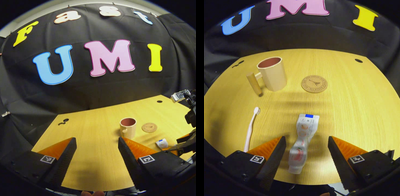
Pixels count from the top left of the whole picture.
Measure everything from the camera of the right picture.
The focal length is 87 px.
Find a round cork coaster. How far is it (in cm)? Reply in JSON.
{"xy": [314, 83], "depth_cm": 28.6}
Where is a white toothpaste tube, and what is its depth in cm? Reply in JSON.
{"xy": [302, 141], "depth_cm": 15.4}
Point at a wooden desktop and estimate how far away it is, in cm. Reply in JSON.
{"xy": [363, 108], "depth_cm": 22.1}
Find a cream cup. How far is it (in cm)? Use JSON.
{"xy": [271, 73], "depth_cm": 21.4}
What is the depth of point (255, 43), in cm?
42.7
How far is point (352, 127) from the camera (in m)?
0.191
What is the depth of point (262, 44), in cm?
45.4
